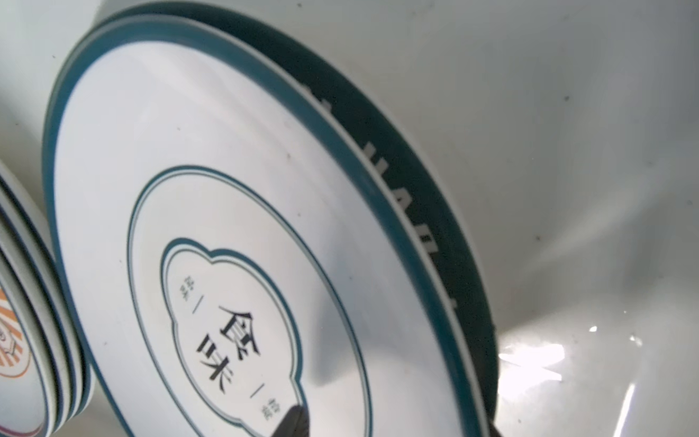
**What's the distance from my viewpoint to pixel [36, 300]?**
16.2 centimetres

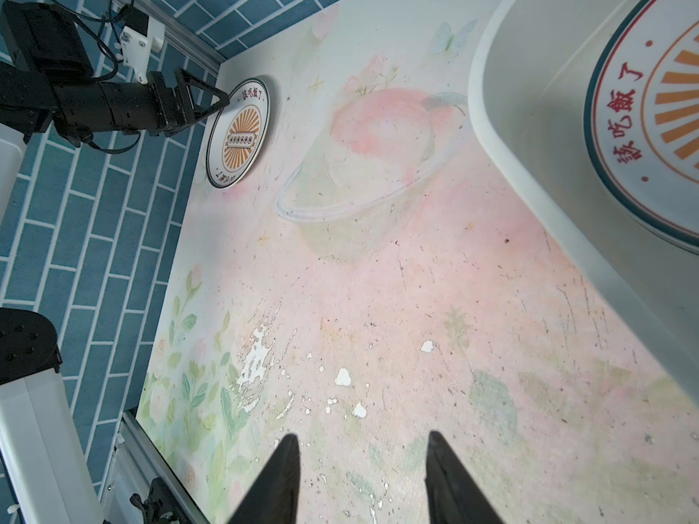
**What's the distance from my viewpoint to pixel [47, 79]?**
33.1 centimetres

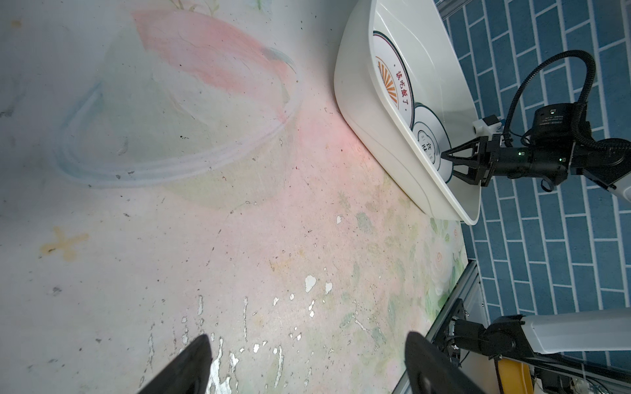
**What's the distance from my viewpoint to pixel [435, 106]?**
57.7 centimetres

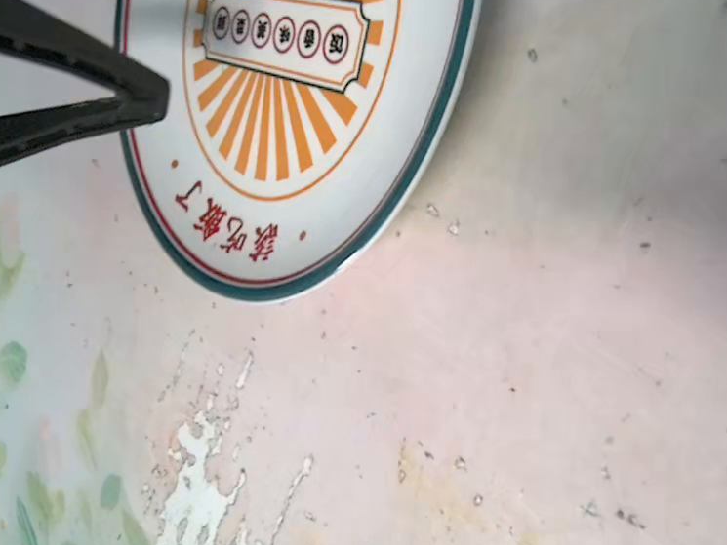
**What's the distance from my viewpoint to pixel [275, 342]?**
24.5 centimetres

